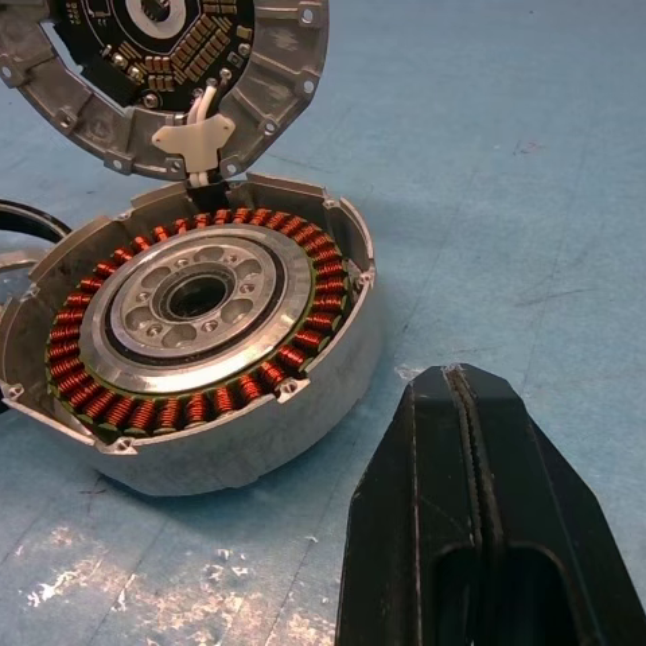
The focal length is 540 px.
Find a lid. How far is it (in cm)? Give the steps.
Location: (147, 57)
Edges: (22, 92), (314, 92)
Apparent size = 314 - 22 = 292 px
Actual size ~ 8.4 cm
Distance from the camera = focal length * actual size / apparent size = 540 * 8.4 / 292 = 15.5 cm
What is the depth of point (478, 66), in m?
0.269
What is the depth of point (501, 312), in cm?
16.3
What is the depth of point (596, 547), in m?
0.061
